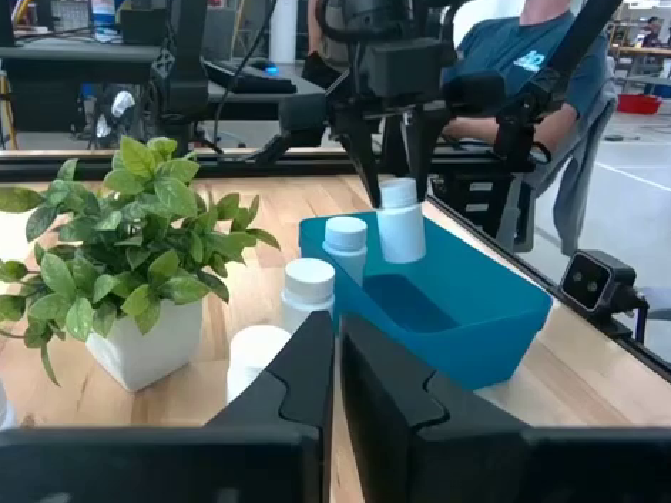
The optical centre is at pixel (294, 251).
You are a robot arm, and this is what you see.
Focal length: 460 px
in camera coordinates (x forward, y right, z down), what is the position of the bottle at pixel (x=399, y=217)? use mm.
Answer:
(374, 85, -27)
The camera defines the axes x forward, y right, z down. What's the position of the plant relative to it in mm?
Answer:
(252, -83, -5)
